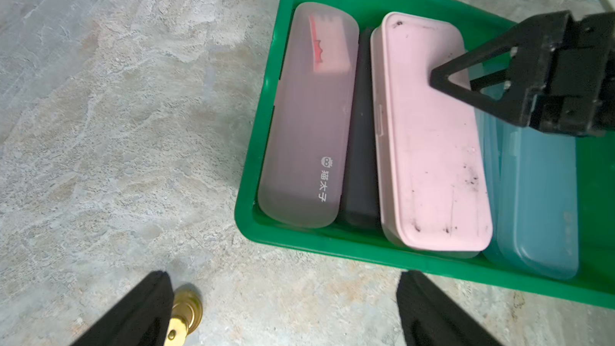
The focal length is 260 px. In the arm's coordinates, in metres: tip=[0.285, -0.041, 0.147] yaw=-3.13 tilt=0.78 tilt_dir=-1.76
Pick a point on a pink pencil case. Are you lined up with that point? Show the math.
Pink pencil case: pixel (431, 159)
Going straight down, the gripper lands at: (255, 244)
Offset right in the image: about 0.147 m
Offset up in the image: about 0.066 m
Image right, in the arm's axes = (cos(yaw), sin(yaw)) = (cos(-3.13), sin(-3.13)) = (-1.000, -0.012)
Image up, in the arm's axes = (-sin(yaw), cos(yaw)) = (0.012, -1.000)
Move = offset right * image right + offset up * image up = 0.147 * (-1.000, -0.012) + 0.066 * (0.012, -1.000) = (-0.146, -0.068) m
New position = tip + move = (0.285, -0.041) + (-0.146, -0.068) = (0.139, -0.109) m
Length of the move = sqrt((-0.146)^2 + (-0.068)^2) = 0.161 m
Lined up (within 0.02 m)? 0.161 >= 0.02, so no
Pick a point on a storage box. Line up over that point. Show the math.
Storage box: pixel (319, 245)
Going straight down, the gripper lands at: (255, 244)
Offset right in the image: about 0.039 m
Offset up in the image: about 0.004 m
Image right, in the arm's axes = (cos(yaw), sin(yaw)) = (cos(-3.13), sin(-3.13)) = (-1.000, -0.012)
Image up, in the arm's axes = (-sin(yaw), cos(yaw)) = (0.012, -1.000)
Move = offset right * image right + offset up * image up = 0.039 * (-1.000, -0.012) + 0.004 * (0.012, -1.000) = (-0.039, -0.004) m
New position = tip + move = (0.285, -0.041) + (-0.039, -0.004) = (0.246, -0.045) m
Length of the move = sqrt((-0.039)^2 + (-0.004)^2) = 0.039 m
Lined up before moving (within 0.02 m)? 0.039 >= 0.02, so no
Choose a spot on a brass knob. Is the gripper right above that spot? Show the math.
Brass knob: pixel (183, 317)
Going straight down, the gripper lands at: (255, 244)
Offset right in the image: about -0.050 m
Offset up in the image: about -0.039 m
Image right, in the arm's axes = (cos(yaw), sin(yaw)) = (cos(-3.13), sin(-3.13)) = (-1.000, -0.012)
Image up, in the arm's axes = (-sin(yaw), cos(yaw)) = (0.012, -1.000)
Move = offset right * image right + offset up * image up = -0.050 * (-1.000, -0.012) + (-0.039) * (0.012, -1.000) = (0.050, 0.040) m
New position = tip + move = (0.285, -0.041) + (0.050, 0.040) = (0.335, -0.001) m
Length of the move = sqrt(0.050^2 + 0.040^2) = 0.064 m
Lined up (within 0.02 m)? 0.064 >= 0.02, so no
